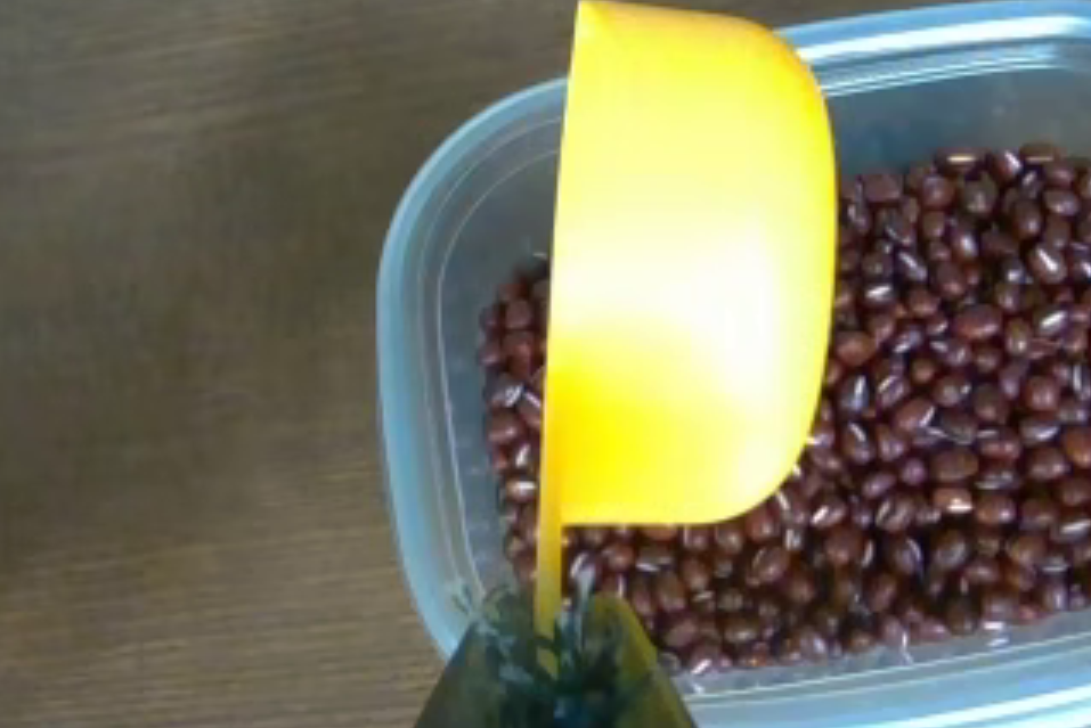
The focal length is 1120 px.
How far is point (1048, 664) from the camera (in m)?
0.16
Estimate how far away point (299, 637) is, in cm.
24.0
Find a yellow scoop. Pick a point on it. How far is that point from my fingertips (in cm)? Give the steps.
Where the fingertips would meet: pixel (569, 648), depth: about 9.5 cm
Yellow scoop: pixel (692, 230), depth: about 10.9 cm
Ahead = object depth - fingertip depth = 10.9 - 9.5 = 1.4 cm
Right of the fingertips: about 1.2 cm
Down from the fingertips: about -3.6 cm
Distance = sqrt(ahead^2 + right^2 + down^2) = sqrt(1.4^2 + 1.2^2 + (-3.6)^2) = 4.0 cm
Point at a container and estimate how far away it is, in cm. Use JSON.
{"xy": [1079, 73], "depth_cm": 20.2}
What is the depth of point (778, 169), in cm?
11.2
